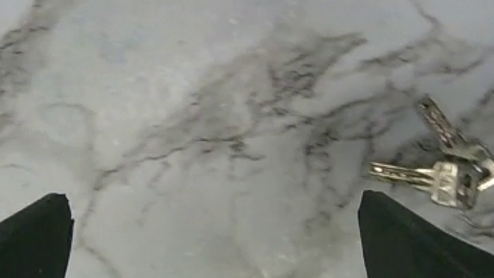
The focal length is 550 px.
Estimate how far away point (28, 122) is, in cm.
25.8
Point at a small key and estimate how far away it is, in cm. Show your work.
Position in the image: (451, 182)
Edges: (370, 166), (477, 190)
Span in the image = sqrt((477 - 370)^2 + (190 - 166)^2) = 110 px
Physical span: about 4.1 cm
Depth = focal length * physical span / span in the image = 550 * 4.1 / 110 = 20.5 cm
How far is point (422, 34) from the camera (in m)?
0.203
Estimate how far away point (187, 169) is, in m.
0.239
